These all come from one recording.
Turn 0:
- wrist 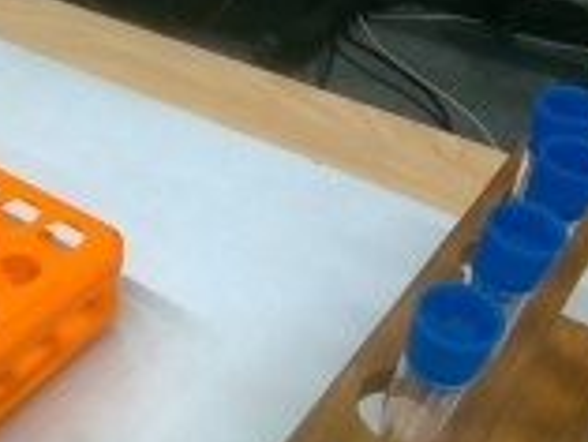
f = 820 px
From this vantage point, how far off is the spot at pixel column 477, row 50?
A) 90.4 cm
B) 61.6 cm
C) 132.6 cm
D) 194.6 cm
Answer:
D)
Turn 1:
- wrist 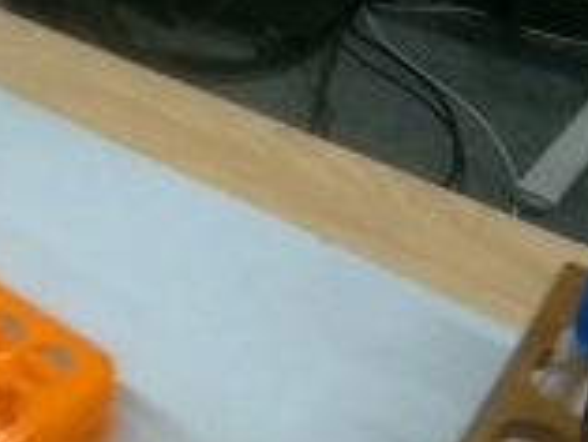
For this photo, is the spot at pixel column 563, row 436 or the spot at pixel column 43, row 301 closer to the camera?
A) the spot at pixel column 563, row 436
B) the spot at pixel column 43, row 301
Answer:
A)
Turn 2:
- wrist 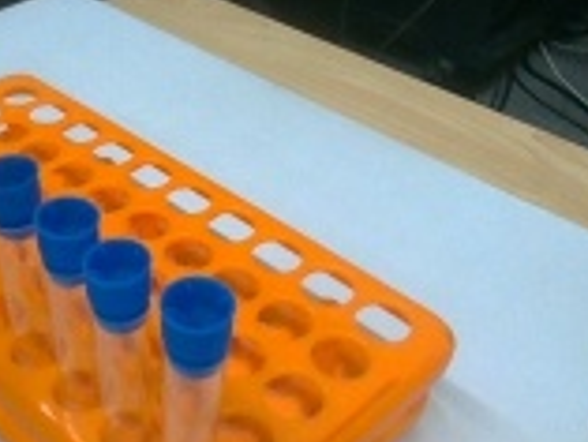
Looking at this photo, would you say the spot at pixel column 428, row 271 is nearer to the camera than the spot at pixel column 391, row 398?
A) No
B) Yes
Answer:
A)
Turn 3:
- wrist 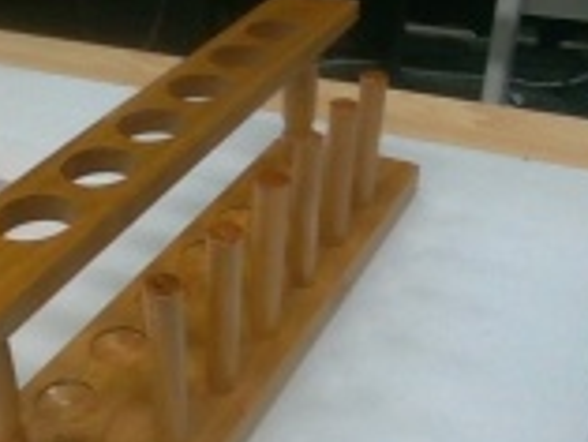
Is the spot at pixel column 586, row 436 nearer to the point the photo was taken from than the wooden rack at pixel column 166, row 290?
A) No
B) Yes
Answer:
A)
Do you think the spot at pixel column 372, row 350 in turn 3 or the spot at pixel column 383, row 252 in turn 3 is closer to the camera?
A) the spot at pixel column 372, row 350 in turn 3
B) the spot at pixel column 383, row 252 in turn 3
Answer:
A)
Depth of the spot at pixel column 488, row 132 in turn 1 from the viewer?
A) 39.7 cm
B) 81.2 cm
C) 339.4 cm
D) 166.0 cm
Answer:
D)
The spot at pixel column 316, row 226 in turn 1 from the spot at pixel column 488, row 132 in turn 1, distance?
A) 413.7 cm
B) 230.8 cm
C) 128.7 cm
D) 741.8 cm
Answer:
C)
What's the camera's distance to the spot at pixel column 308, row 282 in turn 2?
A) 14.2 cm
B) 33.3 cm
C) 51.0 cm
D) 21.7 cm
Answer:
B)
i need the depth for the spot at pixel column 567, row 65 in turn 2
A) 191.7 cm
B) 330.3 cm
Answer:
A)
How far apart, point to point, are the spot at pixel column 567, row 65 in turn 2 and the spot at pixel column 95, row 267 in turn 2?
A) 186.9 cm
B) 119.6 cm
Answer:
A)
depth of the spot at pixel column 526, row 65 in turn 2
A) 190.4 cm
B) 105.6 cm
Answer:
A)
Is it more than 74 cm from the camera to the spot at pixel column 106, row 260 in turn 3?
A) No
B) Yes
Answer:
A)
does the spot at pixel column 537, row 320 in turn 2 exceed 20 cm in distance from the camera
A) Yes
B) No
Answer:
A)
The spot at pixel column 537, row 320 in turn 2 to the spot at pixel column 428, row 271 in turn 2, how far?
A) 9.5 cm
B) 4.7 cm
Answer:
B)
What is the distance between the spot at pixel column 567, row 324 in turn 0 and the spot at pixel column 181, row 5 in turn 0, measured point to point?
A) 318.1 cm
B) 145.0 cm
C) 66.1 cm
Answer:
B)
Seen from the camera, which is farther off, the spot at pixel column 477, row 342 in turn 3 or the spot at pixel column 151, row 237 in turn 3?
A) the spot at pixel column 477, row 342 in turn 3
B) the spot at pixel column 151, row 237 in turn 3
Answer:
B)
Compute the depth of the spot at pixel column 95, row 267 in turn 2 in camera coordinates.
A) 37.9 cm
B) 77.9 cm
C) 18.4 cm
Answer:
C)
